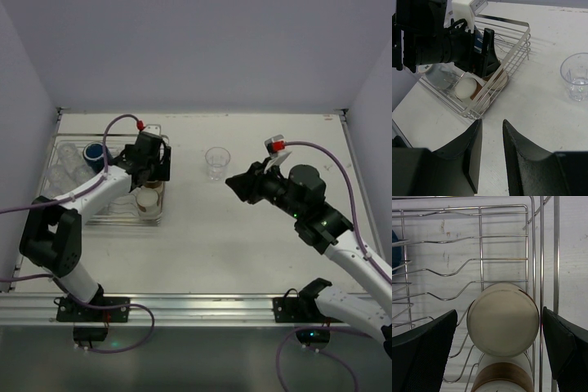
range to the cream-bottomed cup at (502, 320) from gripper tips	0.010 metres
